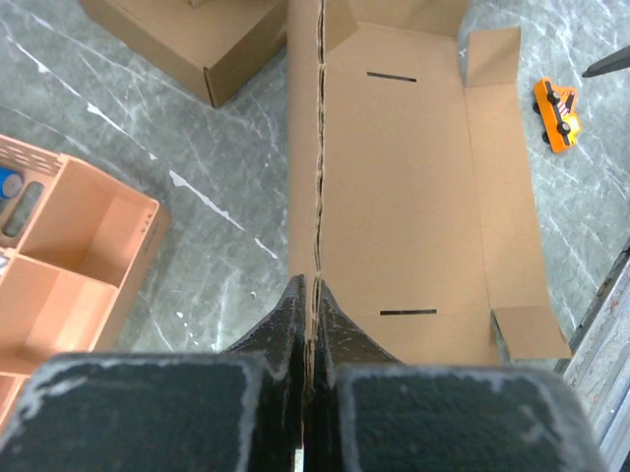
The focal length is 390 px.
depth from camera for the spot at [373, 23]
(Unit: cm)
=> roughly 43.4 cm
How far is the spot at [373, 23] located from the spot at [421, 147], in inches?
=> roughly 6.1 in
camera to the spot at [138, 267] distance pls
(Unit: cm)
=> roughly 34.4 cm
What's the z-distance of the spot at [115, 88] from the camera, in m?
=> roughly 0.409 m
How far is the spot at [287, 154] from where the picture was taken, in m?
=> roughly 0.410 m
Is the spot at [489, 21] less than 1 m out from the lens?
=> yes
